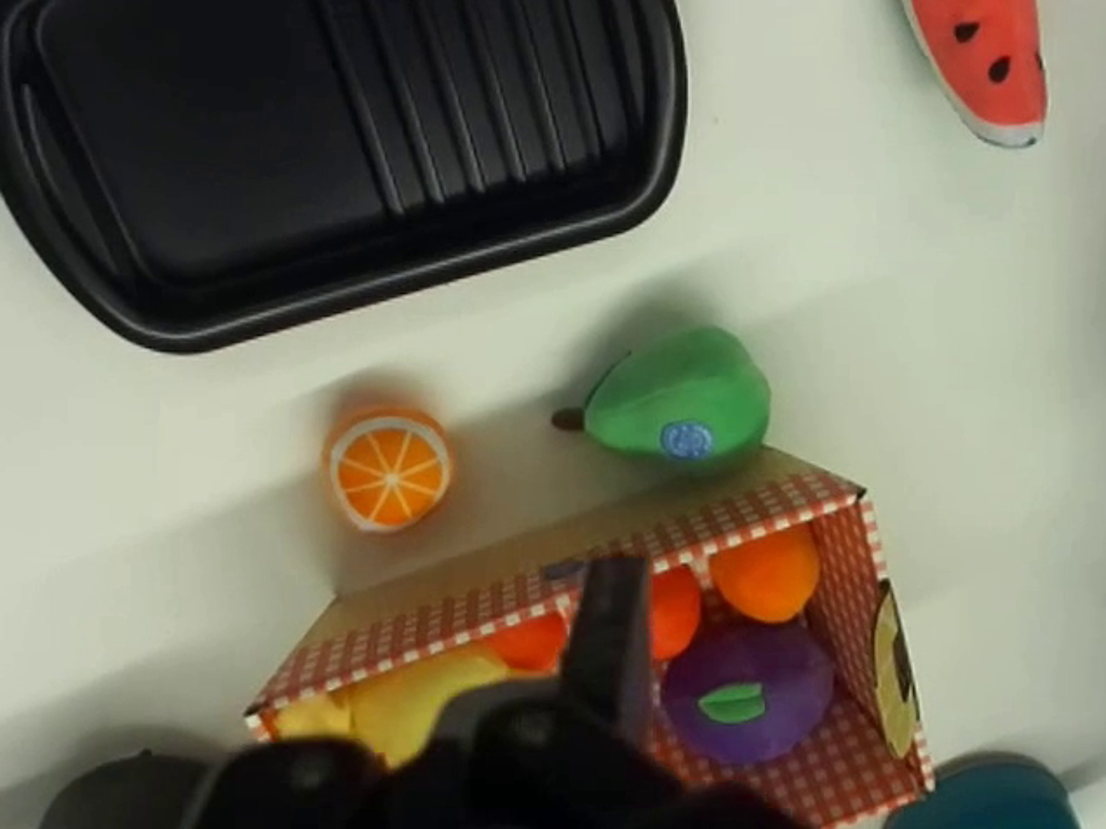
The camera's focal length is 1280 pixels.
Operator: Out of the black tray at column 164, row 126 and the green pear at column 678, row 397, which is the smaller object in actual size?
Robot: The green pear.
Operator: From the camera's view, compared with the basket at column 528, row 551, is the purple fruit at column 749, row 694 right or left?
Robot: Right.
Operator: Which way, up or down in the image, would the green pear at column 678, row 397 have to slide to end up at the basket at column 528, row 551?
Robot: Down.
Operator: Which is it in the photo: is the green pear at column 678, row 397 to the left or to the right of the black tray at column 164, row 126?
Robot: Right.
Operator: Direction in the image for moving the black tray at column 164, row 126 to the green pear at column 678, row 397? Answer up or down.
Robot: Down.
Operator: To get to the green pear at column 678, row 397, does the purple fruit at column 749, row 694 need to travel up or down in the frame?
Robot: Up.
